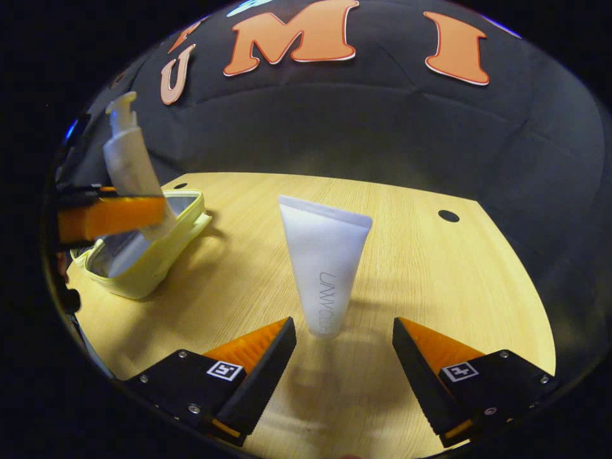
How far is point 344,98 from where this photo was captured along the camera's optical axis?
1.234ft

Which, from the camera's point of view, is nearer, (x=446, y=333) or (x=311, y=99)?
(x=446, y=333)

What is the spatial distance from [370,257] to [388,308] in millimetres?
103

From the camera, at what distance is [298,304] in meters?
0.239

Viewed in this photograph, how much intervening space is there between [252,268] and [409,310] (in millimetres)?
227

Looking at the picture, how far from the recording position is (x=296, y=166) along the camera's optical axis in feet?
1.865

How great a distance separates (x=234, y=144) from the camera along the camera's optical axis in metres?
0.567

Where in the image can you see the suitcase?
(149, 268)

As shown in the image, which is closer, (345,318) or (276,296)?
(345,318)

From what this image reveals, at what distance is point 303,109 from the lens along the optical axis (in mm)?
429

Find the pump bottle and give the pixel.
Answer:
[127,162]

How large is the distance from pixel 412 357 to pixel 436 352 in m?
0.015

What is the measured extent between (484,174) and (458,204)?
5.17 inches

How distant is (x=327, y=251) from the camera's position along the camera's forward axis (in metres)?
0.111

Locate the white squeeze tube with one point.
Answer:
(324,268)

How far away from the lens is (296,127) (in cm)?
47.3

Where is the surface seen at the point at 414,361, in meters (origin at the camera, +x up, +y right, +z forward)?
(-0.084, 0.056, 0.078)

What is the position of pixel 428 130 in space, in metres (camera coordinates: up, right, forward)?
(0.270, 0.271, 0.359)

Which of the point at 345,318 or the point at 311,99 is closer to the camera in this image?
the point at 345,318

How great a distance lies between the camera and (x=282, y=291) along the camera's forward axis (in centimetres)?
25.9
